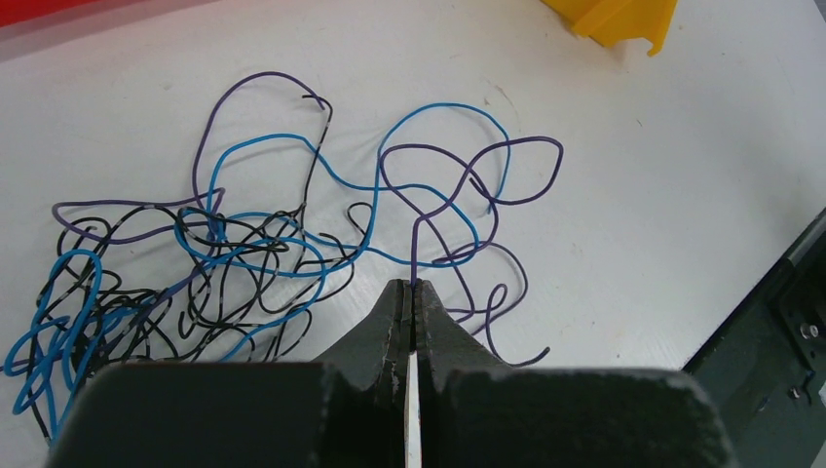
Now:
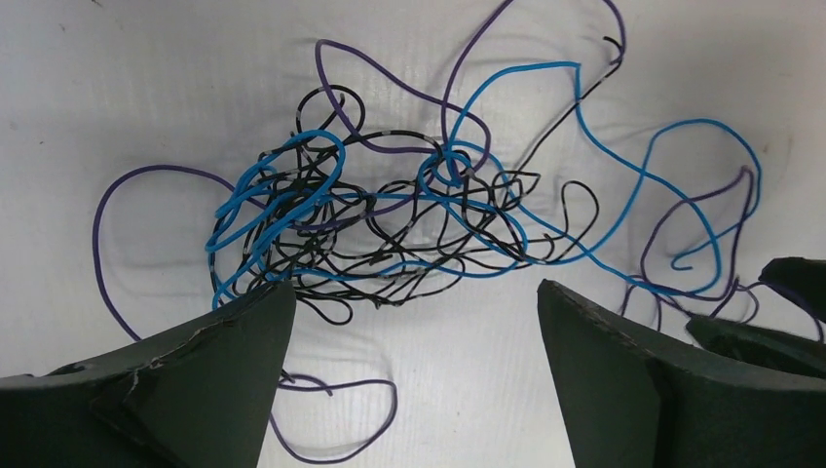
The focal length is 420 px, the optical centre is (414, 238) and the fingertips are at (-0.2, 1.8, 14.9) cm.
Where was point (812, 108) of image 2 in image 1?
[493, 63]
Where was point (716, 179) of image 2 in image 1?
[472, 138]
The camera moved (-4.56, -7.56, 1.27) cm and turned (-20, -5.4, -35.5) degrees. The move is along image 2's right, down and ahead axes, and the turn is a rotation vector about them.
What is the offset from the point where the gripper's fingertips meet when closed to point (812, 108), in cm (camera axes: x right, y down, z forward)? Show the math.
Same point in image 1: (493, 63)
Lens distortion: small
Without the rotation = (493, 63) rotated by (20, 5.4, 35.5) degrees = (716, -25)
Shift in y = -25 − 108 = -133 px
Pixels from centre = -25 − 238 = -263 px
Depth = (focal length × move down − pixels from centre × move ahead) / shift = (420 × (-7.56) − (-263) × 1.27) / (-133) = (-3175.2 − (-334.01)) / (-133) = -2841.19 / (-133) = 21.4 cm
Right of the camera ≈ 21.0 cm
Down from the camera ≈ -6.8 cm
Offset = (right, down, depth) − fingertips = (21.0, -6.8, 21.4) − (-0.2, 1.8, 14.9) = (21.2, -8.6, 6.5) cm
Between the fingers? no
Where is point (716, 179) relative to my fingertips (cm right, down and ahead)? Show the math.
Same point in image 1: (472, 138)
Lens distortion: small
Without the rotation = (472, 138) rotated by (20, 5.4, 35.5) degrees = (626, 46)
Shift in y = 46 − 179 = -133 px
Pixels from centre = 46 − 238 = -192 px
Depth = (focal length × move down − pixels from centre × move ahead) / shift = (420 × (-7.56) − (-192) × 1.27) / (-133) = (-3175.2 − (-243.84)) / (-133) = -2931.36 / (-133) = 22.0 cm
Right of the camera ≈ 16.2 cm
Down from the camera ≈ -3.2 cm
Offset = (right, down, depth) − fingertips = (16.2, -3.2, 22.0) − (-0.2, 1.8, 14.9) = (16.4, -5.0, 7.1) cm
Between the fingers? no
